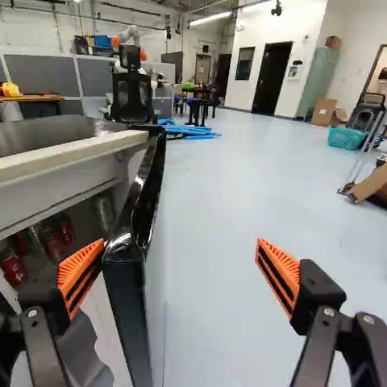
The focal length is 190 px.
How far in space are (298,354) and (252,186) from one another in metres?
1.509

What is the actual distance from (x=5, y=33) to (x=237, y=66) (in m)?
7.177

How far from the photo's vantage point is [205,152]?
9.741ft

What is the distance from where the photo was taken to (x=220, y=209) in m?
1.625

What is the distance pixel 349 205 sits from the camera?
6.304 feet

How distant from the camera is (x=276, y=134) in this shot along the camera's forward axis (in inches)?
174.75

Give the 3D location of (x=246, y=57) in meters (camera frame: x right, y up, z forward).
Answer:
(1.774, 4.536, 6.734)

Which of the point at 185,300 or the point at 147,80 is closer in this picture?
the point at 185,300

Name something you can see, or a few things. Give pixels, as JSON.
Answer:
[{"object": "fridge", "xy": [13, 138]}]

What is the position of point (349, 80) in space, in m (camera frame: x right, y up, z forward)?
(4.078, 2.966, 5.379)

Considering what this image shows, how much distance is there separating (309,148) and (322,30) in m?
3.740

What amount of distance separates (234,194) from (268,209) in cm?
34.6

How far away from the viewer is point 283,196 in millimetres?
1964

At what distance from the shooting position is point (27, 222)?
38.5 cm

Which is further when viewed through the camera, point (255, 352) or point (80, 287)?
point (255, 352)

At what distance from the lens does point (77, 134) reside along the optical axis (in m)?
0.432

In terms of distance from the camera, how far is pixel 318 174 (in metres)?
2.537

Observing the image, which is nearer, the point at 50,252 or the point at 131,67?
the point at 50,252
